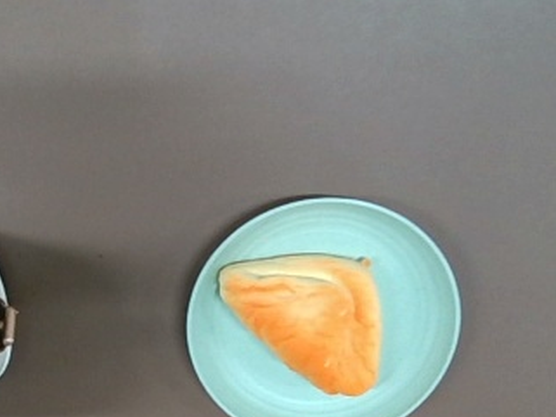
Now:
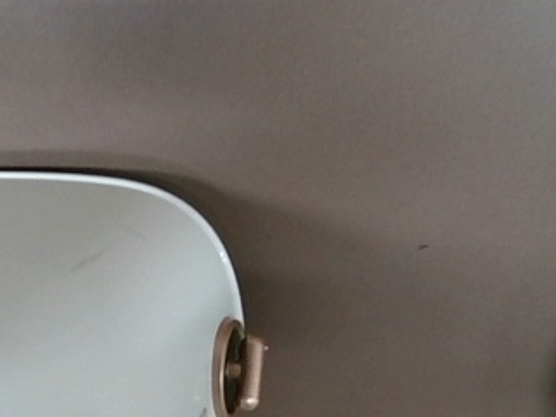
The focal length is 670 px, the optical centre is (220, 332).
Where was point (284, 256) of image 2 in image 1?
[27, 265]
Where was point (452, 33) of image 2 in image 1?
[94, 151]
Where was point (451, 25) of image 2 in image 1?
[93, 147]
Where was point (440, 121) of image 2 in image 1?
[96, 192]
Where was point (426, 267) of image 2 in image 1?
[102, 267]
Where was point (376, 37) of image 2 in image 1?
[59, 152]
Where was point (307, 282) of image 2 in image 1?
[41, 279]
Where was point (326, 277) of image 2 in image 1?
[51, 275]
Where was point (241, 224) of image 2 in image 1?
[1, 248]
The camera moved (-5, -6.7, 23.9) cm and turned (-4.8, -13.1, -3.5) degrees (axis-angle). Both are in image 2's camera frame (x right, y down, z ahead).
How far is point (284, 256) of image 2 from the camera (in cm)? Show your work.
In image 1: (27, 265)
Lens distortion: small
Without the rotation = (27, 265) rotated by (4.8, 13.1, 3.5) degrees = (190, 204)
Parallax in x = 190 - 284 = -94 px
Pixels from centre = 190 - 220 = -30 px
Depth = (focal length · move right - pixels from centre · move ahead) / parallax = (670 · (-5) - (-30) · 23.9) / (-94) = (-3350 - (-717)) / (-94) = -2633 / (-94) = 28.0 cm
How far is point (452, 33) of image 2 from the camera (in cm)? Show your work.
In image 1: (94, 151)
Lens distortion: small
Without the rotation = (94, 151) rotated by (4.8, 13.1, 3.5) degrees = (260, 89)
Parallax in x = 260 - 452 = -192 px
Pixels from centre = 260 - 220 = 40 px
Depth = (focal length · move right - pixels from centre · move ahead) / parallax = (670 · (-5) - 40 · 23.9) / (-192) = (-3350 - 956) / (-192) = -4306 / (-192) = 22.4 cm
